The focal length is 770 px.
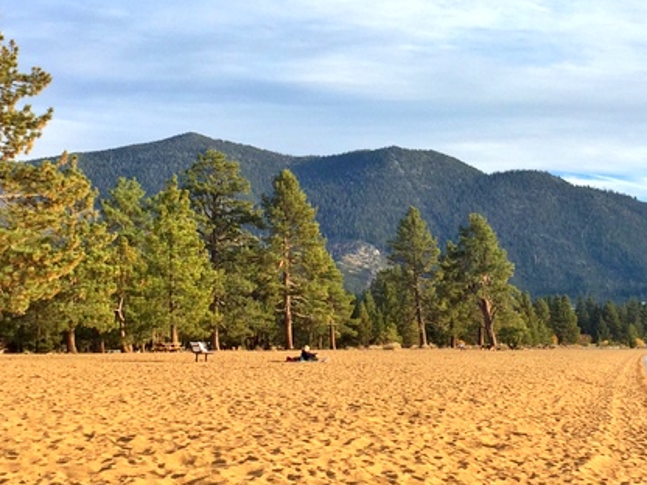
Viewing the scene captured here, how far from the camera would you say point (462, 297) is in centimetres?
7575

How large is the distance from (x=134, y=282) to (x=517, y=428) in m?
39.7

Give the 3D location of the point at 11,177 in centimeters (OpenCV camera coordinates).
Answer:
(-1255, -258, 3258)

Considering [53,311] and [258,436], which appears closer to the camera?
[258,436]

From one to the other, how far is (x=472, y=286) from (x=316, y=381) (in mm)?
53255

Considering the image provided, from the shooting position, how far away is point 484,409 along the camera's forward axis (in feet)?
59.7

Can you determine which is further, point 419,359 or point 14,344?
point 14,344

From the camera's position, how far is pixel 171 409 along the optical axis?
15.8 metres

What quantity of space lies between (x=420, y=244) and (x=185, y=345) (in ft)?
90.6

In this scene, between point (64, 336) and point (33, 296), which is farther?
point (64, 336)

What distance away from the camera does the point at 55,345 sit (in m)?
60.1

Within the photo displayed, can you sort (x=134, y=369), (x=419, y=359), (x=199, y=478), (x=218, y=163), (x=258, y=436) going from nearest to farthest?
(x=199, y=478) → (x=258, y=436) → (x=134, y=369) → (x=419, y=359) → (x=218, y=163)

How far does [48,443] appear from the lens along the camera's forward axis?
11329 mm

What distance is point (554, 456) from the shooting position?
13.1m

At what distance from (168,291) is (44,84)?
19.2m

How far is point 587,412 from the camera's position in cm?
2038

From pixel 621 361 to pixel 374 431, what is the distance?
2240 inches

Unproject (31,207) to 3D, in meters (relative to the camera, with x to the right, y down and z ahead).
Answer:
(-12.00, -1.41, 33.18)

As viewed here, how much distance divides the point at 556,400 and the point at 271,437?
1264cm

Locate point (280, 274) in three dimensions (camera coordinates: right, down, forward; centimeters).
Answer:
(-320, 253, 5989)

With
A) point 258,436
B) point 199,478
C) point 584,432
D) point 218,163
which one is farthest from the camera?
point 218,163

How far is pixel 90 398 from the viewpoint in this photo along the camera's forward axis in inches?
685

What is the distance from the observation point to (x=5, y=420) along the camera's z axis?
44.3 ft
